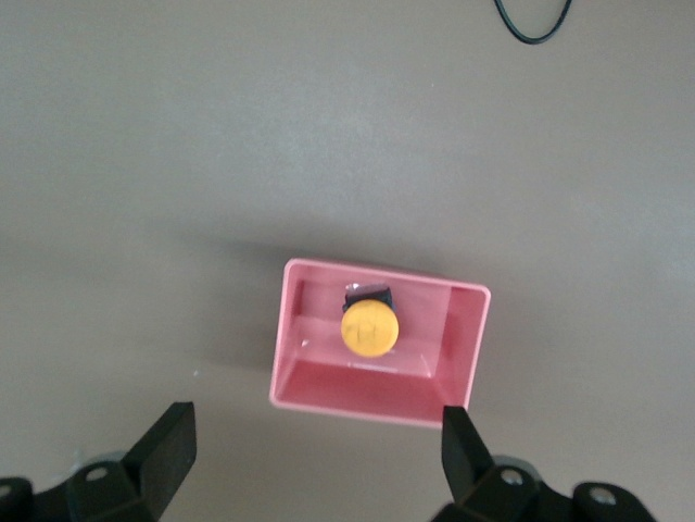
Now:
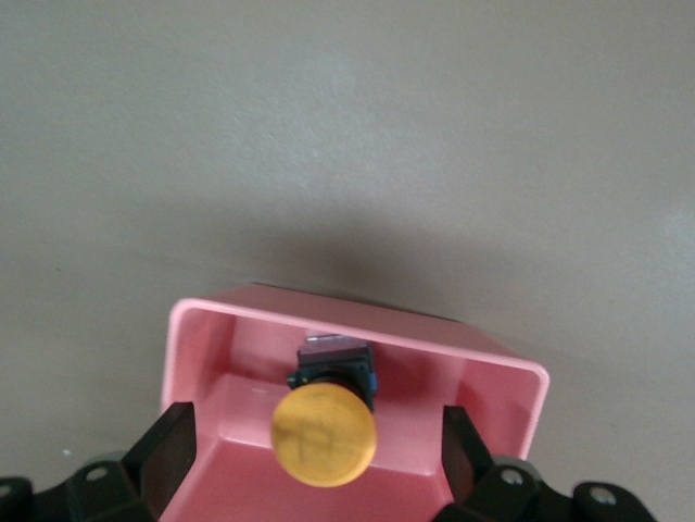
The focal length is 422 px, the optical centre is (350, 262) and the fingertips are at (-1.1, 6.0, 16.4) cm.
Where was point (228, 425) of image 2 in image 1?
[300, 347]
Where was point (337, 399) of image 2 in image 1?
[376, 306]
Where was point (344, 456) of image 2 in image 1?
[382, 337]
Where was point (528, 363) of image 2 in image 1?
[479, 286]
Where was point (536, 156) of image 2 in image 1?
[486, 169]
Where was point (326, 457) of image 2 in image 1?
[372, 338]
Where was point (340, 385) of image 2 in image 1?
[377, 301]
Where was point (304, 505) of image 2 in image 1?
[351, 390]
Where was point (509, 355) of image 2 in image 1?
[468, 283]
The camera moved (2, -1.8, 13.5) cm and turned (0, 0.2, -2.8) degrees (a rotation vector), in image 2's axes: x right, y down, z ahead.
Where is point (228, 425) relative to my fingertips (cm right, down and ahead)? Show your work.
Same point in image 1: (300, 347)
Lens distortion: small
Without the rotation = (300, 347) rotated by (0, -0.2, 2.8) degrees = (294, 344)
Parallax in y = 344 − 425 = -81 px
Pixels from centre = 344 − 262 = 82 px
Depth = (focal length × move down − pixels from centre × move ahead) ÷ parallax = (422 × (-1.8) − 82 × 13.5) ÷ (-81) = (-759.6 − 1107) ÷ (-81) = -1866.6 ÷ (-81) = 23.0 cm
Right of the camera = (x − centre x) × depth ÷ focal length = (228 − 350) × 23.0 ÷ 422 = -6.6 cm
Down from the camera = (y − centre y) × depth ÷ focal length = (425 − 262) × 23.0 ÷ 422 = 8.9 cm
Offset = (right, down, depth) − fingertips = (-6.6, 8.9, 23.0) − (-1.1, 6.0, 16.4) = (-5.5, 2.9, 6.6) cm
Between the fingers? no
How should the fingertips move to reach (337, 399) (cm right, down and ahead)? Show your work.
Same point in image 1: (376, 306)
Lens distortion: small
Without the rotation = (376, 306) rotated by (0, -0.2, 2.8) degrees = (372, 307)
Parallax in y = 307 − 399 = -92 px
Pixels from centre = 307 − 262 = 45 px
Depth = (focal length × move down − pixels from centre × move ahead) ÷ parallax = (422 × (-1.8) − 45 × 13.5) ÷ (-92) = (-759.6 − 607.5) ÷ (-92) = -1367.1 ÷ (-92) = 14.9 cm
Right of the camera = (x − centre x) × depth ÷ focal length = (337 − 350) × 14.9 ÷ 422 = -0.5 cm
Down from the camera = (y − centre y) × depth ÷ focal length = (399 − 262) × 14.9 ÷ 422 = 4.8 cm
Offset = (right, down, depth) − fingertips = (-0.5, 4.8, 14.9) − (-1.1, 6.0, 16.4) = (0.6, -1.2, -1.5) cm
Between the fingers? maybe
